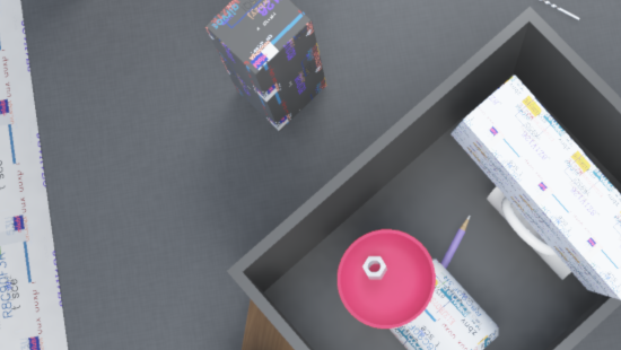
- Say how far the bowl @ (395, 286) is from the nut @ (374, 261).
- 3.1 centimeters
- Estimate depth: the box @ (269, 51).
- 106.1 centimeters
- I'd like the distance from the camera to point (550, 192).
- 97.3 centimeters
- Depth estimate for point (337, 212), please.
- 116.4 centimeters
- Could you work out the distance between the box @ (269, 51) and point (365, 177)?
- 16.1 centimeters
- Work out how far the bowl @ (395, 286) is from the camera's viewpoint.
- 109.7 centimeters
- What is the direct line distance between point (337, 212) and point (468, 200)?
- 15.5 centimeters
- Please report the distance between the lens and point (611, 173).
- 121.8 centimeters
